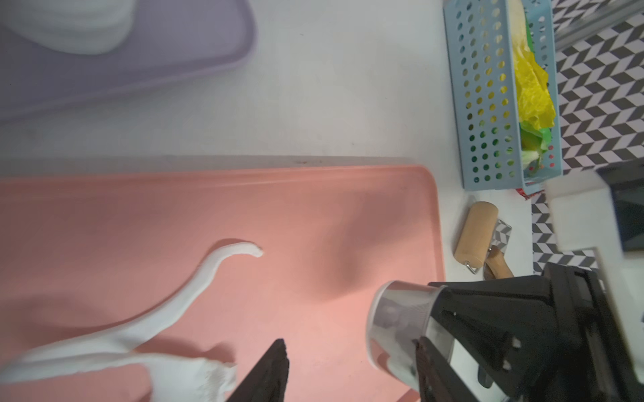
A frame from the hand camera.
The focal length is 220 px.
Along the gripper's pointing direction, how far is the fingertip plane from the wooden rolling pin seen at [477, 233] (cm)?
22.7 centimetres.
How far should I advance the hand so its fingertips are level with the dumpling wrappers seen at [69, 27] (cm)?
8.1 centimetres.
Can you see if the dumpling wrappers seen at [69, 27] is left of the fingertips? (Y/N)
Y.
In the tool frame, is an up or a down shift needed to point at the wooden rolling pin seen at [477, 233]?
Down.
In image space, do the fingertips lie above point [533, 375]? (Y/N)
Y.
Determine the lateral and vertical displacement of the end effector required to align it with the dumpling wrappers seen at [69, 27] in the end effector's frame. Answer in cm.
Left: 13.6 centimetres, up: 11.4 centimetres.
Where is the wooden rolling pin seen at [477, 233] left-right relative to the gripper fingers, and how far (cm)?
Right: 21.5 centimetres.
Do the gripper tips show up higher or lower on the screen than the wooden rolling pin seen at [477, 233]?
Lower.
